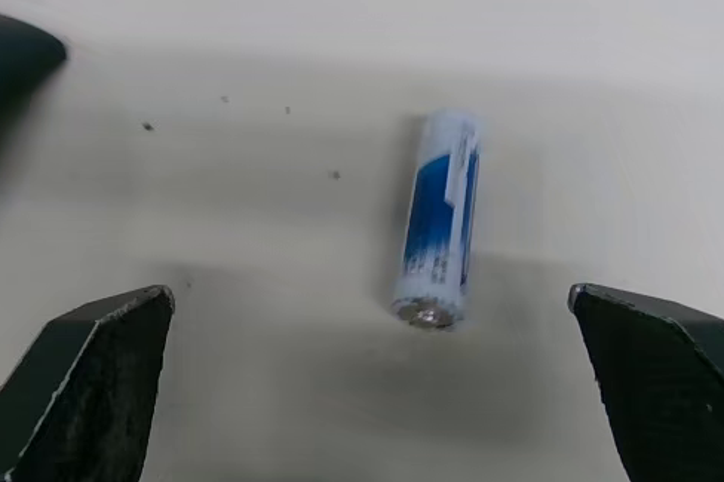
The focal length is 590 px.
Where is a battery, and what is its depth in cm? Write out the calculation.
Position in the image: (438, 236)
Opposite edges: (408, 215), (470, 224)
Size in pixels = √((470 − 408)² + (224 − 215)²) = 63 px
True size ≈ 1.2 cm
Depth = focal length × true size / size in pixels = 590 × 1.2 / 63 = 11.2 cm
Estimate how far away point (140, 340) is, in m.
0.08
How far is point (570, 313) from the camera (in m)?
0.11
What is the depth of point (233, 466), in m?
0.09
